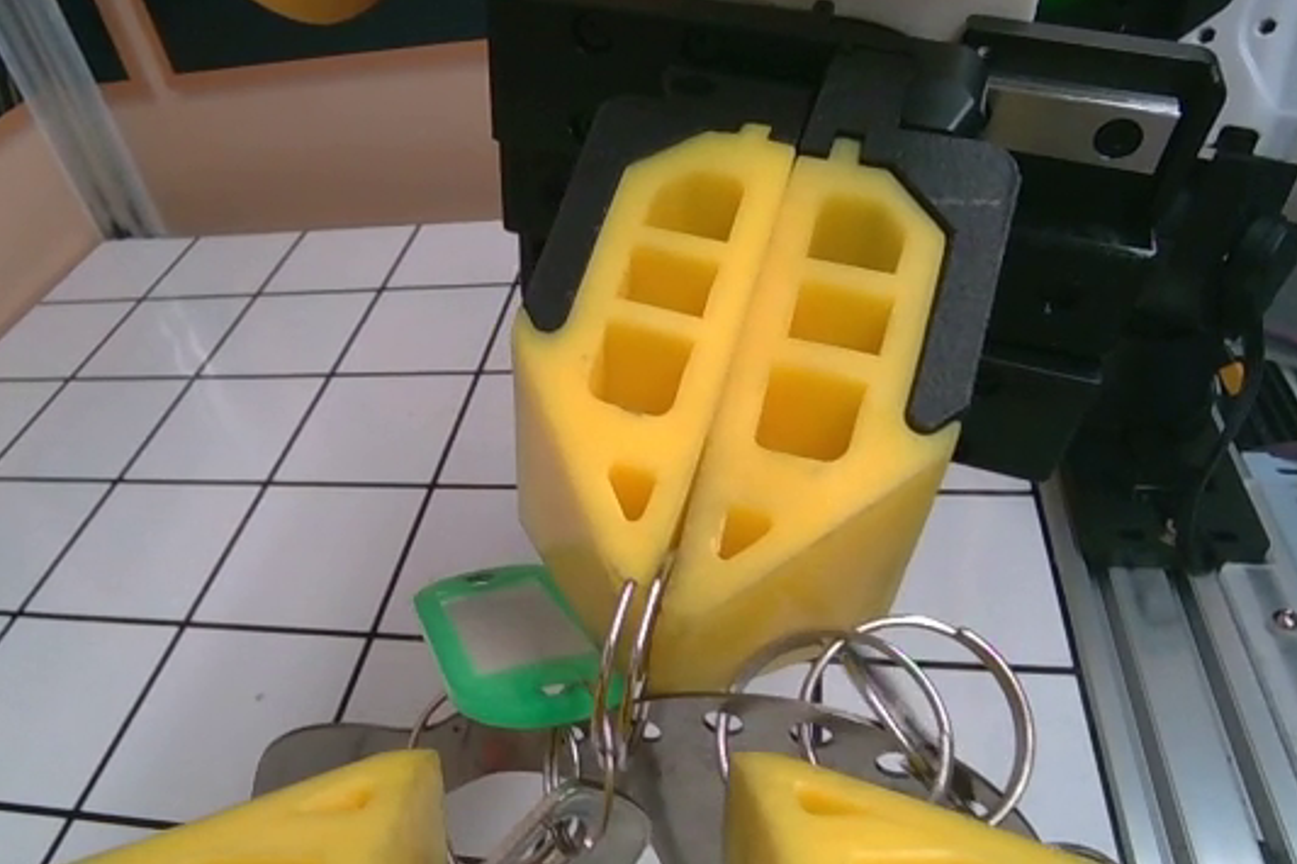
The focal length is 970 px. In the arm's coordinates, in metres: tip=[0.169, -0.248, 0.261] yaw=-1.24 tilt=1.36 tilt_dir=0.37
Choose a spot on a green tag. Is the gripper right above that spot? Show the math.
Green tag: pixel (517, 658)
Going straight down, the gripper lands: below the picture
Error right in the picture ≈ -0.009 m
Error up in the picture ≈ 0.023 m
Picture right, in the arm's axes = (cos(yaw), sin(yaw)) = (cos(-1.24), sin(-1.24)) = (0.325, -0.946)
Picture up, in the arm's axes = (-sin(yaw), cos(yaw)) = (0.946, 0.325)
Move = error right × picture right + error up × picture up = -0.009 × (0.325, -0.946) + 0.023 × (0.946, 0.325) = (0.019, 0.016) m
New position = tip + move = (0.169, -0.248) + (0.019, 0.016) = (0.188, -0.232) m
Length of the move = √(0.019² + 0.016²) = 0.025 m
Lined up (within 0.02 m)? 0.025 ≥ 0.02, so no
